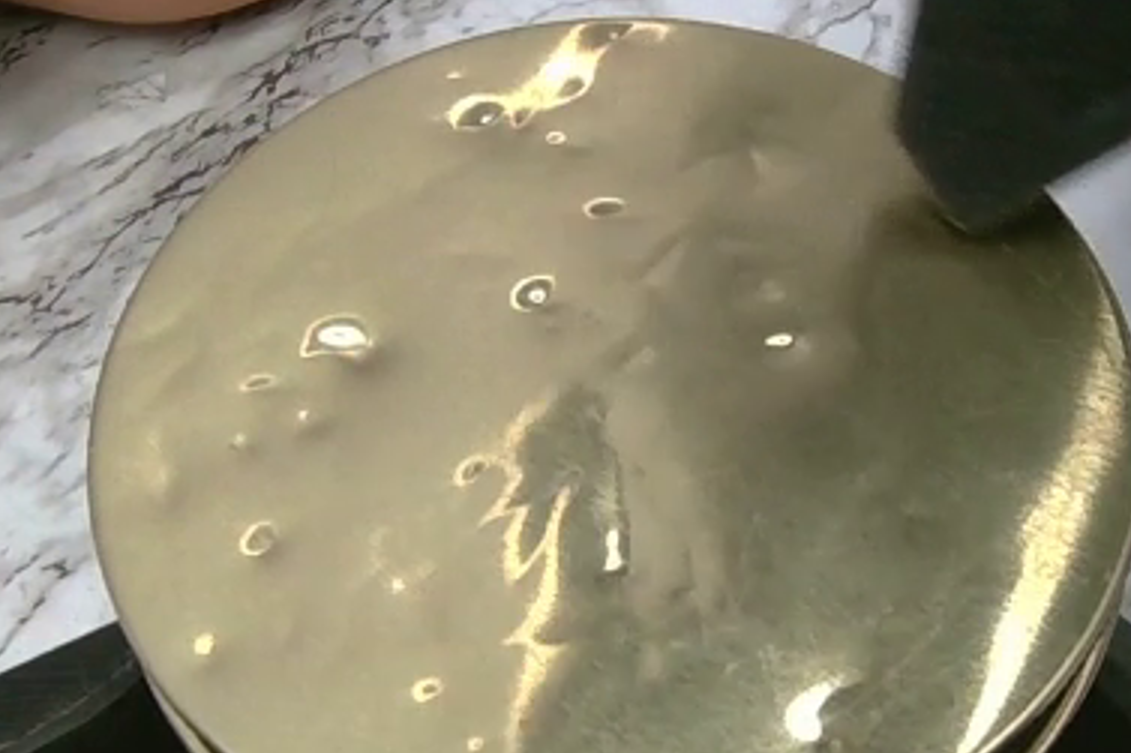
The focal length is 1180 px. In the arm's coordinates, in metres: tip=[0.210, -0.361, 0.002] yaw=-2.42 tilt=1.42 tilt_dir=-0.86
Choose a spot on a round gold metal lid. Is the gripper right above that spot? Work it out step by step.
Round gold metal lid: pixel (607, 511)
Spot straight below the gripper: (646, 562)
Error right in the image ≈ -0.001 m
Error up in the image ≈ -0.023 m (as if seen from straight overhead; perspective puts the point's pixel above the landing spot)
Image right, in the arm's axes = (cos(yaw), sin(yaw)) = (cos(-2.42), sin(-2.42)) = (-0.751, -0.661)
Image up, in the arm's axes = (-sin(yaw), cos(yaw)) = (0.661, -0.751)
Move = error right × image right + error up × image up = -0.001 × (-0.751, -0.661) + (-0.023) × (0.661, -0.751) = (-0.014, 0.018) m
Goal = tip + move = (0.210, -0.361) + (-0.014, 0.018) = (0.196, -0.343) m
Length of the move = √((-0.014)² + 0.018²) = 0.023 m
Lined up (within 0.02 m)? 0.023 ≥ 0.02, so no
